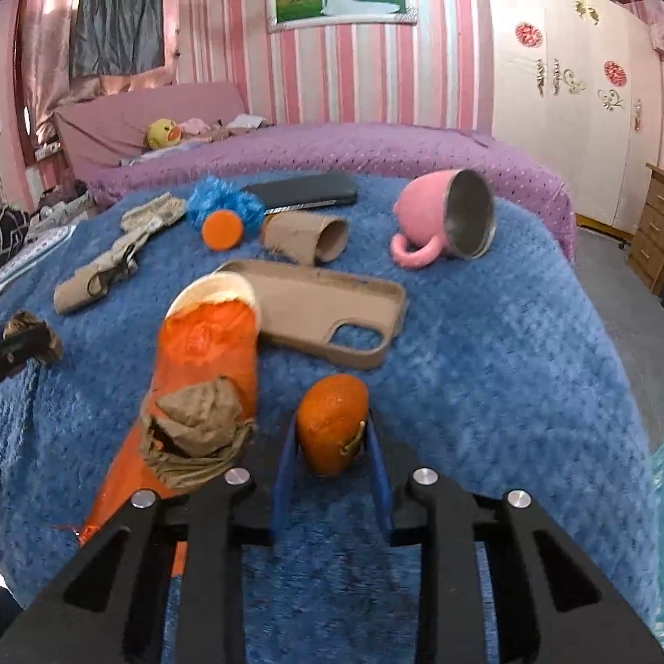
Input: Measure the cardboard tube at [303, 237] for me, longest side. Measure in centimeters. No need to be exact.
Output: 7 centimeters
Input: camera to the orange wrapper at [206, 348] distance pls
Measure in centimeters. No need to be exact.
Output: 15 centimeters
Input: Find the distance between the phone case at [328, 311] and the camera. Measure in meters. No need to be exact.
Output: 0.20 meters
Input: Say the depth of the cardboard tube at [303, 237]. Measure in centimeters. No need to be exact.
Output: 23 centimeters
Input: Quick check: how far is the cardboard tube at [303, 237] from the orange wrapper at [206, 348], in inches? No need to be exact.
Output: 5 inches
